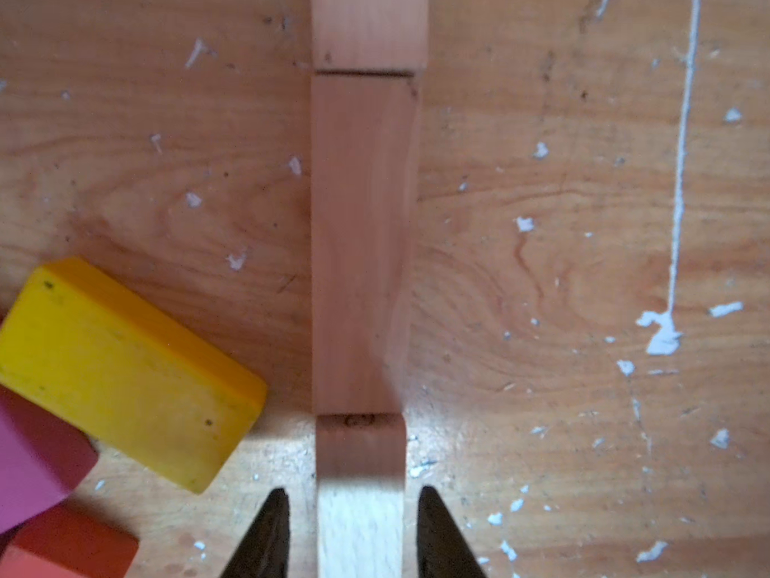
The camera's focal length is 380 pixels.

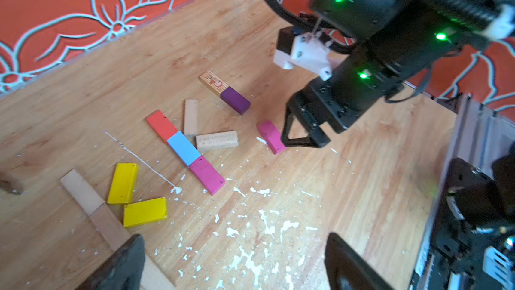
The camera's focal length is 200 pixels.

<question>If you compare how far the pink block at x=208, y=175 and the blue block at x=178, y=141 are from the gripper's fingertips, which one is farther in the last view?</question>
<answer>The blue block</answer>
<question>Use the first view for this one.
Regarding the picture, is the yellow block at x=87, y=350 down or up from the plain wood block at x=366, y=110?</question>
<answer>Down</answer>
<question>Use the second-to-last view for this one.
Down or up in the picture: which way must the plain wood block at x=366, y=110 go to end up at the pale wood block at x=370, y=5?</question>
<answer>Up</answer>
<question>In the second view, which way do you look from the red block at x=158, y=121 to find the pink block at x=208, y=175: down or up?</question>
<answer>Down</answer>
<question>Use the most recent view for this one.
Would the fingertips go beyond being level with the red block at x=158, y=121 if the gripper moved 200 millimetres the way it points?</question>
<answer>No</answer>
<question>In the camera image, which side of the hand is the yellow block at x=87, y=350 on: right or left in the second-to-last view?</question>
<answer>Left</answer>
